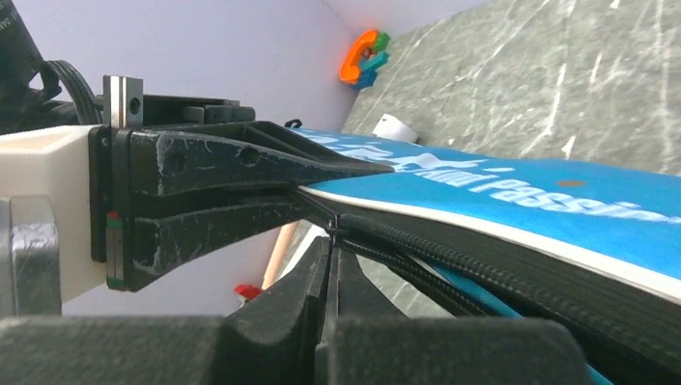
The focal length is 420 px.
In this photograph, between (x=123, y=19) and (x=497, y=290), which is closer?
(x=497, y=290)

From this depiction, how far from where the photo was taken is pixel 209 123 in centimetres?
18.5

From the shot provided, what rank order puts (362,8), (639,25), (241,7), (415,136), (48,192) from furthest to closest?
(362,8)
(241,7)
(415,136)
(639,25)
(48,192)

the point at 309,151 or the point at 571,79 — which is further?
the point at 571,79

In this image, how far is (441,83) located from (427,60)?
0.09m

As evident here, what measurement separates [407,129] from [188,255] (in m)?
0.54

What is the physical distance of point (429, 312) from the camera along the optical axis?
19.42 inches

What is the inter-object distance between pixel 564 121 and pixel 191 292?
0.67m

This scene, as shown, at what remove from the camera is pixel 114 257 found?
0.15 m

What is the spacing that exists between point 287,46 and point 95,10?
0.34 m

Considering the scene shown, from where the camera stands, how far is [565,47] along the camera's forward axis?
51.6cm

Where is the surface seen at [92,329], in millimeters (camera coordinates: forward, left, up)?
(33, 20, -11)

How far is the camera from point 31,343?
3.2 centimetres

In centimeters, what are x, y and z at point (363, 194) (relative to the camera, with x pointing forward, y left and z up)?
(15.5, -0.9, -0.1)

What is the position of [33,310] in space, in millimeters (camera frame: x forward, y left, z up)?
(101, 74, -28)

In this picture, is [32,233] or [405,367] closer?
[405,367]

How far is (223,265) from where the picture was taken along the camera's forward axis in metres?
0.81

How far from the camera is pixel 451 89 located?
2.154 ft

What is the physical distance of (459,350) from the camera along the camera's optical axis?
0.03 m

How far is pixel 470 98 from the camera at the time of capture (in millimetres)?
611

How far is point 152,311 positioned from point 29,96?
642 millimetres

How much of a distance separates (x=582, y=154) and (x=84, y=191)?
45.1 cm

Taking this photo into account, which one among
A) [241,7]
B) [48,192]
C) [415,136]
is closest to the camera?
[48,192]
